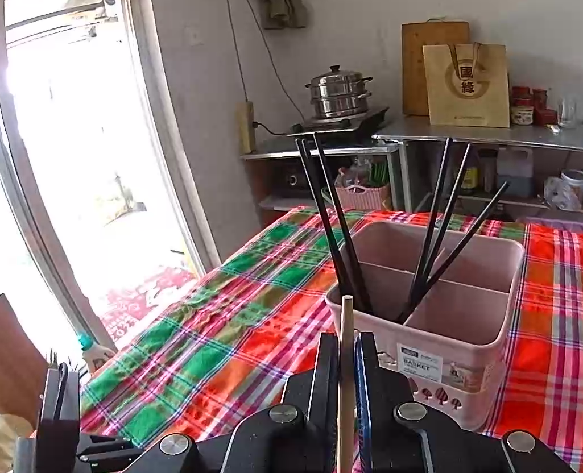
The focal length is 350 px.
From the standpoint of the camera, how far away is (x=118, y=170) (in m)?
3.544

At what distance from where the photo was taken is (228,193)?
156.3 centimetres

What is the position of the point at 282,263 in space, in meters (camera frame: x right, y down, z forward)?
(-0.015, 0.044, 0.573)

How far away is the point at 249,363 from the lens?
38.3cm

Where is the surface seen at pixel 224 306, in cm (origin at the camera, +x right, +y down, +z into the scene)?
(-9.9, 10.1, 49.9)

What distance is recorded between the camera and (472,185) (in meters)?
1.351

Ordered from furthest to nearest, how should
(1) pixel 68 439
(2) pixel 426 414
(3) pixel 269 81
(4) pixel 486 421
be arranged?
(3) pixel 269 81 > (4) pixel 486 421 > (1) pixel 68 439 > (2) pixel 426 414

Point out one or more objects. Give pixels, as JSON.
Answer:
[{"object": "pale chopstick", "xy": [343, 443]}]

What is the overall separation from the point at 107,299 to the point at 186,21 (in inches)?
67.73

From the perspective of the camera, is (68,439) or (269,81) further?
(269,81)

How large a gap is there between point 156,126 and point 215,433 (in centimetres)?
129.2

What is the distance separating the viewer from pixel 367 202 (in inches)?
52.25

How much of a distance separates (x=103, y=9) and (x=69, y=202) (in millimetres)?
1800

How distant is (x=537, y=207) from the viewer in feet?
3.875

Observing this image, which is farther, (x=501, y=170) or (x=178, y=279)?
(x=178, y=279)

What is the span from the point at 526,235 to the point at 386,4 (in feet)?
4.478

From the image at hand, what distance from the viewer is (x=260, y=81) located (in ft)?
5.134

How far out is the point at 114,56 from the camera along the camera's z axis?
2.648 meters
